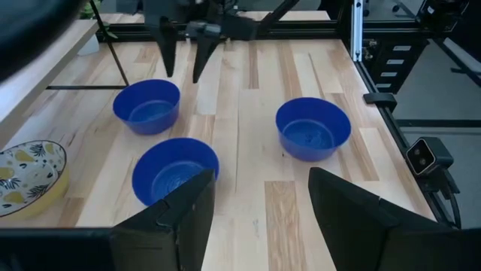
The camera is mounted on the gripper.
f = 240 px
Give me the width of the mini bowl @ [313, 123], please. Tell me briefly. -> About 0.119m across.
